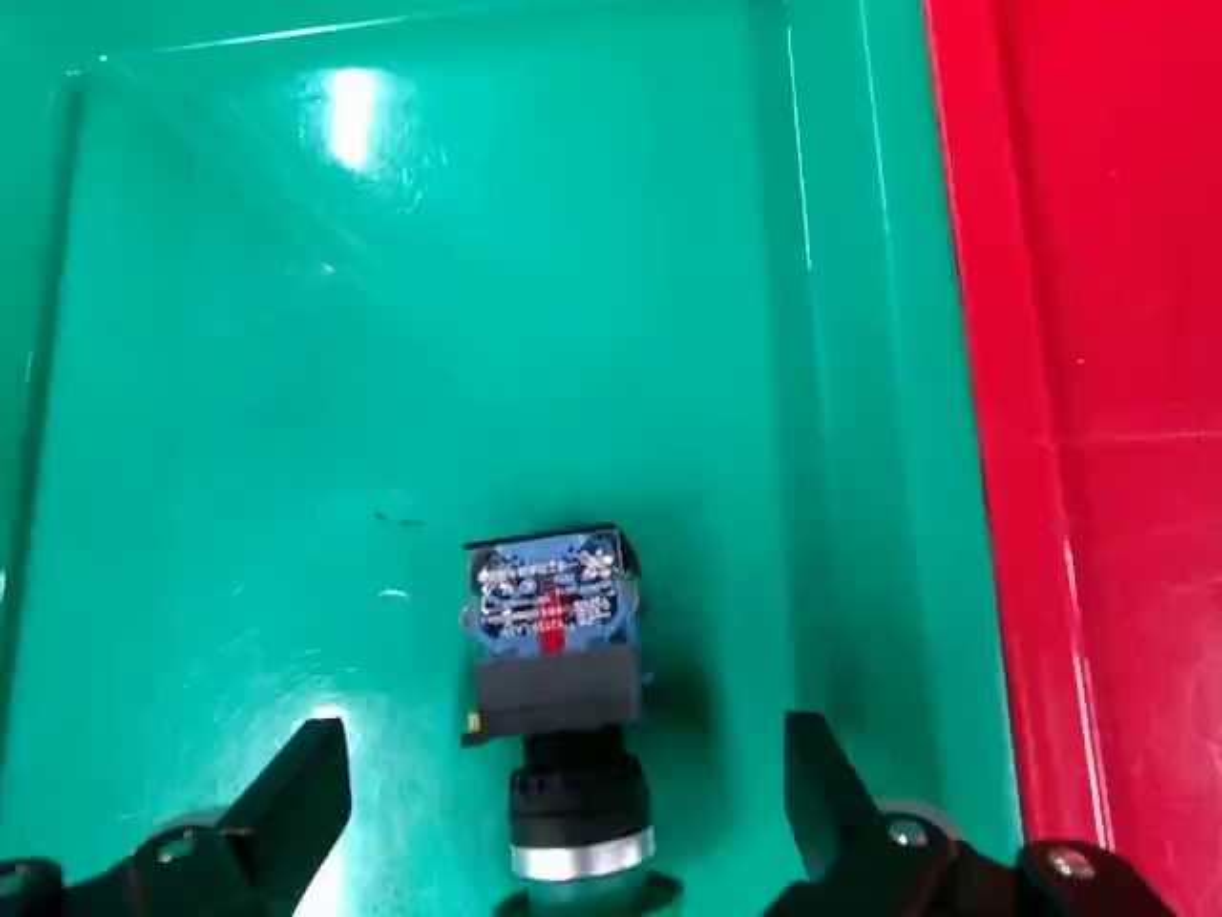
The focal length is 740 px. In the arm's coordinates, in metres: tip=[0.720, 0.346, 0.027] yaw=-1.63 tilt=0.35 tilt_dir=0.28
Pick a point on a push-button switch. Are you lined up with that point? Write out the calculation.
Push-button switch: at (560, 669)
Spot straight below the gripper: (572, 721)
Offset right in the image ≈ -0.001 m
Offset up in the image ≈ 0.011 m
Image right, in the arm's axes = (cos(yaw), sin(yaw)) = (cos(-1.63), sin(-1.63)) = (-0.059, -0.998)
Image up, in the arm's axes = (-sin(yaw), cos(yaw)) = (0.998, -0.059)
Move = offset right × image right + offset up × image up = -0.001 × (-0.059, -0.998) + 0.011 × (0.998, -0.059) = (0.011, 0.000) m
Goal = tip + move = (0.720, 0.346) + (0.011, 0.000) = (0.731, 0.346) m
Length of the move = √(0.011² + 0.000²) = 0.011 m
Lined up (within 0.02 m)? 0.011 < 0.02, so yes
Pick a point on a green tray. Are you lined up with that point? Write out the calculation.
Green tray: at (380, 442)
Spot straight below the gripper: (572, 721)
Offset right in the image ≈ -0.054 m
Offset up in the image ≈ 0.066 m
Image right, in the arm's axes = (cos(yaw), sin(yaw)) = (cos(-1.63), sin(-1.63)) = (-0.059, -0.998)
Image up, in the arm's axes = (-sin(yaw), cos(yaw)) = (0.998, -0.059)
Move = offset right × image right + offset up × image up = -0.054 × (-0.059, -0.998) + 0.066 × (0.998, -0.059) = (0.069, 0.050) m
Goal = tip + move = (0.720, 0.346) + (0.069, 0.050) = (0.789, 0.396) m
Length of the move = √(0.069² + 0.050²) = 0.085 m
Lined up (within 0.02 m)? 0.085 ≥ 0.02, so no
